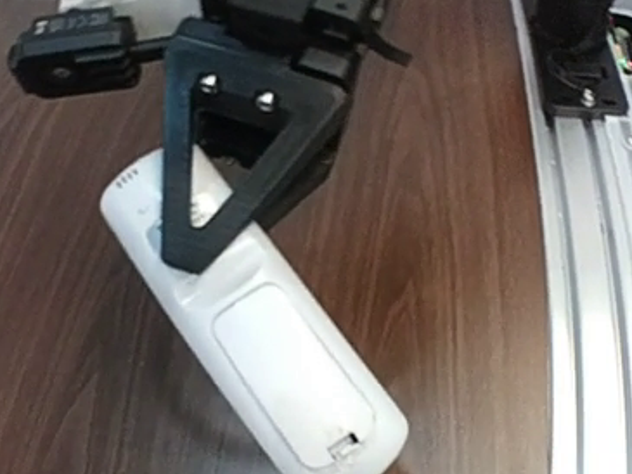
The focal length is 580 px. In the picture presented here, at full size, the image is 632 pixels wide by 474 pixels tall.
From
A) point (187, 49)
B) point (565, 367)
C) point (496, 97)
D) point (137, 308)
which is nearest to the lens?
point (187, 49)

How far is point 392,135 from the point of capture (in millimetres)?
416

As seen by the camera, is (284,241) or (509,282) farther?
(284,241)

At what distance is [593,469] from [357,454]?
170 mm

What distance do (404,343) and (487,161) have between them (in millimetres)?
148

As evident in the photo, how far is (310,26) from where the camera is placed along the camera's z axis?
0.614 ft

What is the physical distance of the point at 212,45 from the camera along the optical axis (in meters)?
0.19

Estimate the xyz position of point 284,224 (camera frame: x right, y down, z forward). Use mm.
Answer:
(-21, -9, 383)

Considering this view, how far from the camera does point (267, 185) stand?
0.19m

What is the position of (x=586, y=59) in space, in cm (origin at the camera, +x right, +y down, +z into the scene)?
(21.6, -14.2, 41.8)

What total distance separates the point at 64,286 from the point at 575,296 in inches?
13.19

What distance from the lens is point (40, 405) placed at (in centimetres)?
32.9

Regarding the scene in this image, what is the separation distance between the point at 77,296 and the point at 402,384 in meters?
0.22

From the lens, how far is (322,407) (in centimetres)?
17.8

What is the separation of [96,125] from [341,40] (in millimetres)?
342

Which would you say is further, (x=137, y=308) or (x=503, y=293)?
(x=137, y=308)

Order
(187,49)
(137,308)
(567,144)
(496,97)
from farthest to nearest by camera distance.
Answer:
(496,97)
(567,144)
(137,308)
(187,49)

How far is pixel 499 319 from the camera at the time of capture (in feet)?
1.07

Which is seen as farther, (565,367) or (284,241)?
(284,241)

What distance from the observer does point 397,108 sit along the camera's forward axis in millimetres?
432

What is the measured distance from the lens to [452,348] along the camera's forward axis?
31.9 cm

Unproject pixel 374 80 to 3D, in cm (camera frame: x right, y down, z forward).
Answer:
(4.7, -12.5, 45.2)
